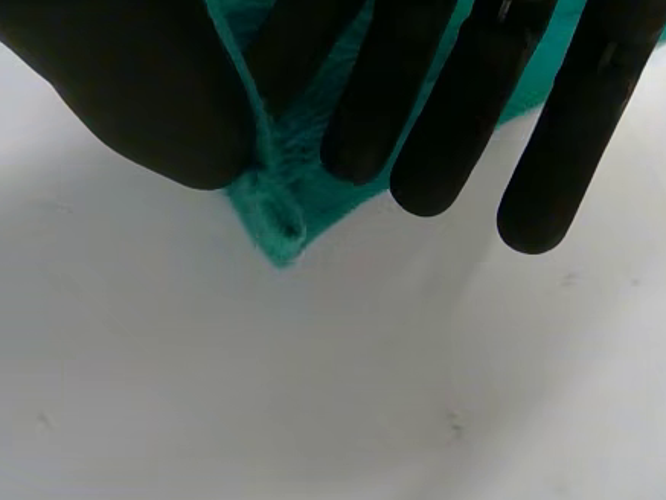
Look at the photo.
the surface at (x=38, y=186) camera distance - 17.7 centimetres
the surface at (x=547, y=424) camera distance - 19.5 centimetres
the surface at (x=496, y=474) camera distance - 19.0 centimetres
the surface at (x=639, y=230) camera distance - 21.0 centimetres
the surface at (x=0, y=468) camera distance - 16.5 centimetres
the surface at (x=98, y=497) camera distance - 16.9 centimetres
